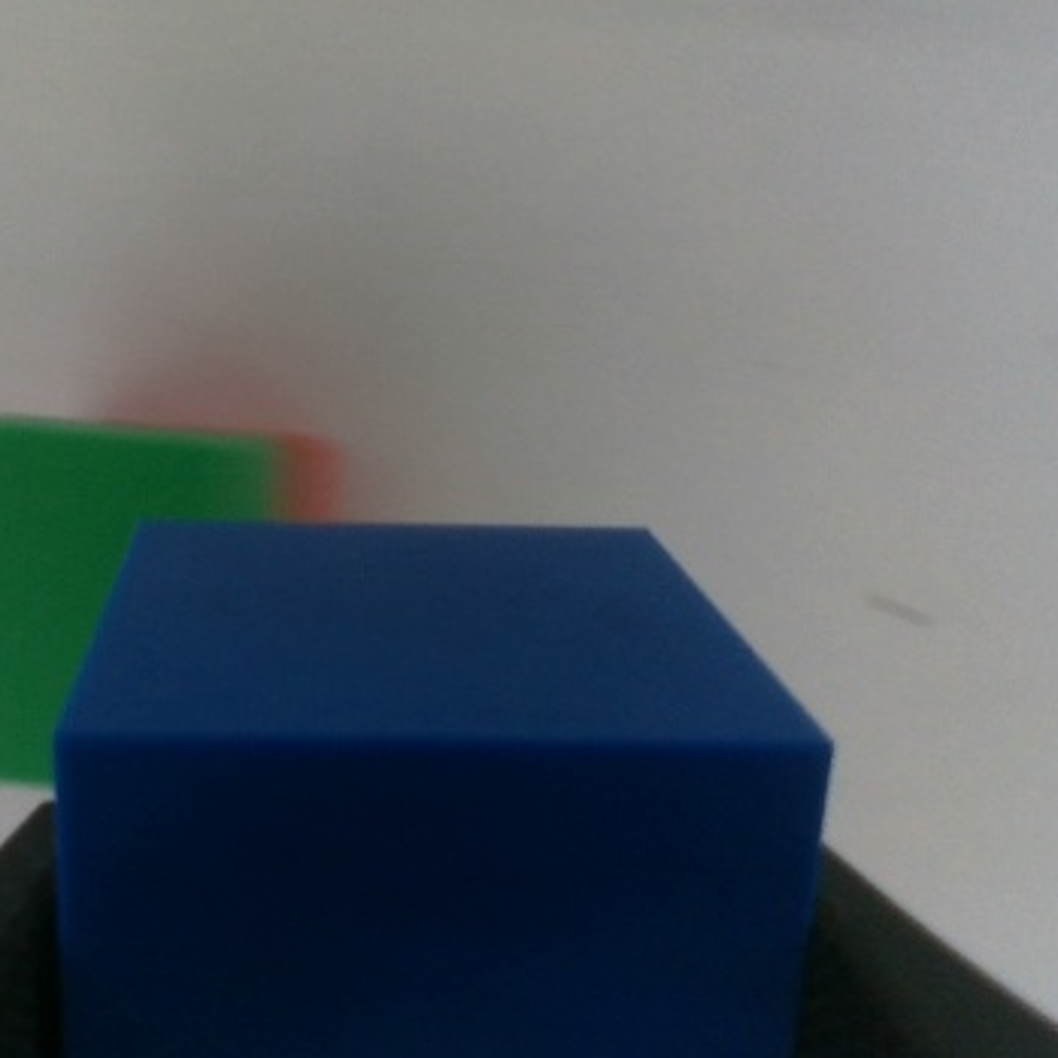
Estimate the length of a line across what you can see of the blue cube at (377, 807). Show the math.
Real size ≈ 5.5 cm
Endpoints: (59, 807), (823, 807)
Size in pixels = 823 − 59 = 764 px
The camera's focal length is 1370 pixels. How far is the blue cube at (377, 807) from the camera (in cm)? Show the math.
Distance = focal length × real size ÷ size in pixels = 1370 × 5.5 ÷ 764 = 9.9 cm
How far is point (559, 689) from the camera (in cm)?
10.6
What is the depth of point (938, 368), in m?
0.27
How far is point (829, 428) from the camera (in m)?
0.28
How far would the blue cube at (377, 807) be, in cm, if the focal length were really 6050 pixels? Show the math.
Distance = focal length × real size ÷ size in pixels = 6050 × 5.5 ÷ 764 = 43.6 cm
